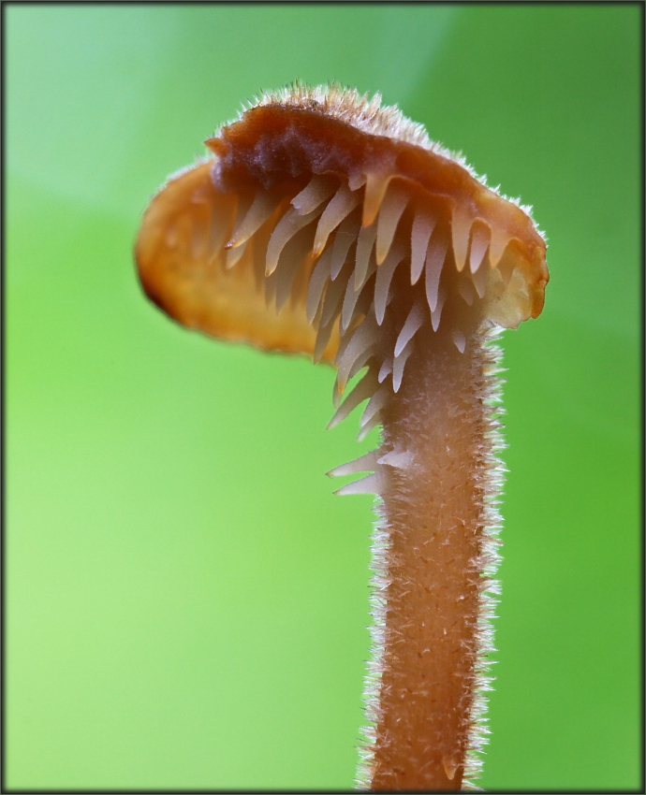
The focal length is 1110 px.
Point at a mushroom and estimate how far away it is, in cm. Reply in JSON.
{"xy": [422, 353], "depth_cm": 3.4}
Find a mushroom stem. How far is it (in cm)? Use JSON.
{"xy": [437, 566], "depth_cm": 3.3}
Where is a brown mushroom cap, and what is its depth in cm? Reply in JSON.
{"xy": [338, 238], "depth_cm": 3.3}
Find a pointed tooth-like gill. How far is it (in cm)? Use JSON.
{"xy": [386, 280], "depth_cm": 3.2}
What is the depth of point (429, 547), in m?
0.033
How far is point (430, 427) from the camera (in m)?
0.033
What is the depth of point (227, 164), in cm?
3.4
